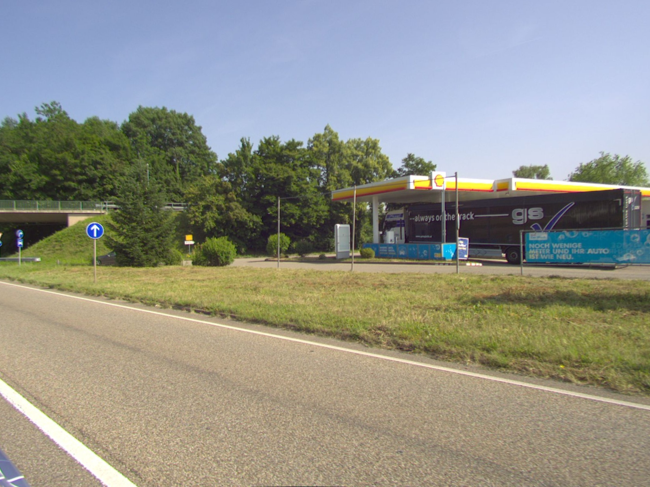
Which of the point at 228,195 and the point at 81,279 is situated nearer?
the point at 81,279

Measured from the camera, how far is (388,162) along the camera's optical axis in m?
53.2

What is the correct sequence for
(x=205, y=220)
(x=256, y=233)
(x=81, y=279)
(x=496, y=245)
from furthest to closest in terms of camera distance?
(x=256, y=233), (x=205, y=220), (x=496, y=245), (x=81, y=279)

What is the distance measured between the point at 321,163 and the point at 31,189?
134ft

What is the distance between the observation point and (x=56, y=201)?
5623 centimetres

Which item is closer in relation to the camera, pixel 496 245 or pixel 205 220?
pixel 496 245

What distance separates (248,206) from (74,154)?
28929mm

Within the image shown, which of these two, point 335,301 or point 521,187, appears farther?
point 521,187

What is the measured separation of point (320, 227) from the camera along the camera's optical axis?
2123 inches

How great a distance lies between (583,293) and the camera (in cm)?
937

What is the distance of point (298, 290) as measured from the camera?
38.4ft

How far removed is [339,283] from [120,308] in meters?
6.31

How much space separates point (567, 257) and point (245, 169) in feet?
127

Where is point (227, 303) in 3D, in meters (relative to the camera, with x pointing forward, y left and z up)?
(9.67, 2.35, -1.40)

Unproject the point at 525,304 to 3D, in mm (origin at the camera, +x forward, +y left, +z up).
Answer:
(8178, -3917, -1166)

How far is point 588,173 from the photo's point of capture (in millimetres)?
73103

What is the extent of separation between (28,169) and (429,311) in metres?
63.1

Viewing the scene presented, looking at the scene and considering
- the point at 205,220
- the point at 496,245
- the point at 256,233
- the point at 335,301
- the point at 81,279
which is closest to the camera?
the point at 335,301

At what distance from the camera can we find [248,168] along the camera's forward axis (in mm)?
47114

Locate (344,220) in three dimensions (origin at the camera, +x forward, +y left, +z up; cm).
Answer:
(4964, -231, 276)

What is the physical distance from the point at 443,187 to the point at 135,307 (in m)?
22.5

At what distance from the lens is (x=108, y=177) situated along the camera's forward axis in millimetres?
57136

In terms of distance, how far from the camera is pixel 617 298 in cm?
886
